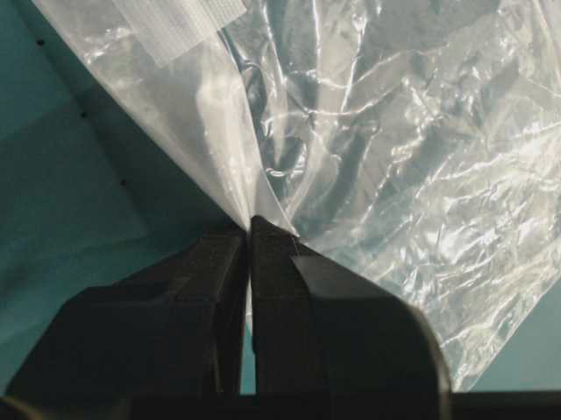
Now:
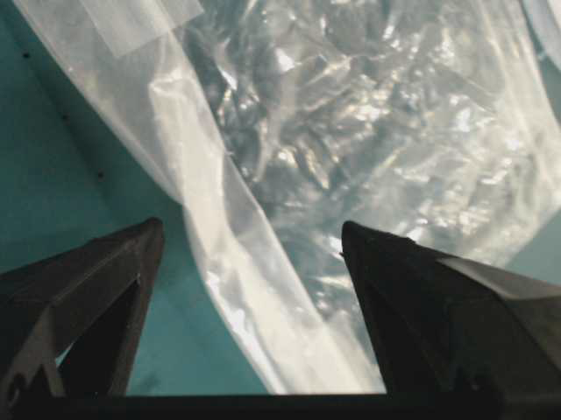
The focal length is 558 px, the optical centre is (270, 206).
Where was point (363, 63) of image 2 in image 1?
[412, 59]
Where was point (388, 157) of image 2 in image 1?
[441, 165]
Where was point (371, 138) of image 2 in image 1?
[421, 145]
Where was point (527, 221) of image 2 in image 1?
out of view
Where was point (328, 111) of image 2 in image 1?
[376, 114]
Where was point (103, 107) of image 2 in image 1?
[129, 112]
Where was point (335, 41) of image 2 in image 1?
[385, 37]
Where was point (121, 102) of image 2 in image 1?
[149, 107]
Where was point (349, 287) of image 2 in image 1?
hidden
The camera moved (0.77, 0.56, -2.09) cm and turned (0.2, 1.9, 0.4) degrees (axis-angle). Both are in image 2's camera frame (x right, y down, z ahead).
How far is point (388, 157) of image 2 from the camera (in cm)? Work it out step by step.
In image 1: (441, 165)
Lens distortion: small
With the camera's turn undone = (441, 165) rotated by (-0.2, -1.9, -0.4) degrees = (421, 166)
Parallax in x = 421 - 388 = 33 px
Pixels from centre = 421 - 270 = 151 px
Depth = (focal length * move right - pixels from centre * move ahead) / parallax = (558 * 0.77 - 151 * (-2.09)) / 33 = (429.66 - (-315.59)) / 33 = 745.25 / 33 = 22.6 cm
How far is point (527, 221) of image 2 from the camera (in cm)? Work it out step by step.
In image 1: out of view, so can't triangulate
Depth by eye ≈ 28.1 cm
